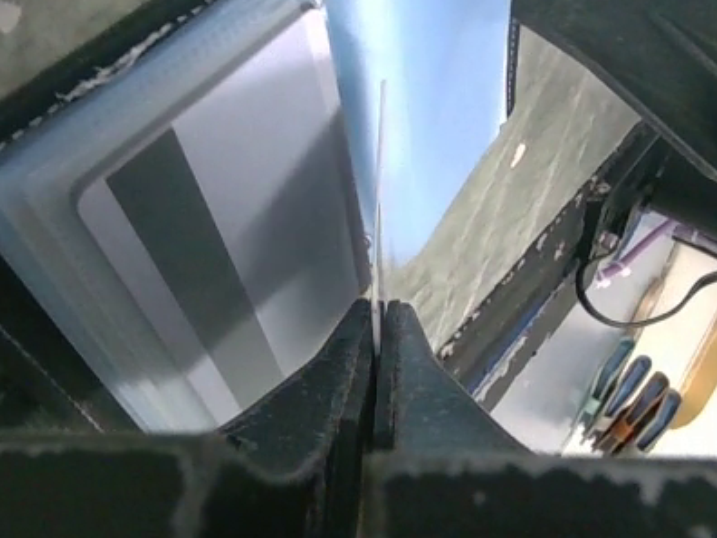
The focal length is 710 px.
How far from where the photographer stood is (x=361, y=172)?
15.9 cm

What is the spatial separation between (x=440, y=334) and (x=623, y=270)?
0.293 metres

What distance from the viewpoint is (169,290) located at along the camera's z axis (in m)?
0.125

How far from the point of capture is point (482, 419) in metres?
0.086

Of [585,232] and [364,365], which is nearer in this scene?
[364,365]

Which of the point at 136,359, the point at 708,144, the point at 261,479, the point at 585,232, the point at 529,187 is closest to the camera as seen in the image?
the point at 261,479

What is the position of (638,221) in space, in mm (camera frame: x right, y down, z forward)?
(193, -32, 474)

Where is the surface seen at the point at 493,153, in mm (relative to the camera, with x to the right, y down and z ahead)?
(48, -41, 245)

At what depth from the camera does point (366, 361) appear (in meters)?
0.109

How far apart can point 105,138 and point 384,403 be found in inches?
2.16

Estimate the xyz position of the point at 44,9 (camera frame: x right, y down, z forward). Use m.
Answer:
(-0.042, -0.035, 0.097)

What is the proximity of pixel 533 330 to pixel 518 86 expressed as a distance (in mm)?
191

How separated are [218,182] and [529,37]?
0.143 meters

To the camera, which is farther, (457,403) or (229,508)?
(457,403)

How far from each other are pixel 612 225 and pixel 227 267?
333mm

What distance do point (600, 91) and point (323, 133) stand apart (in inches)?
8.54

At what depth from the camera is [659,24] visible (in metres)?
0.171

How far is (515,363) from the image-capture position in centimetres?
39.0

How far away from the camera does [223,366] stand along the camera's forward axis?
15.0 cm

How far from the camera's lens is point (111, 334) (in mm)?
121

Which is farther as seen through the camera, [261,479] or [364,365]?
[364,365]

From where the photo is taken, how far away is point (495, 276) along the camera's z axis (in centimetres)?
31.3

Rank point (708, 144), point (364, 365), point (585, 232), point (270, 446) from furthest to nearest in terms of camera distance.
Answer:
1. point (585, 232)
2. point (708, 144)
3. point (364, 365)
4. point (270, 446)
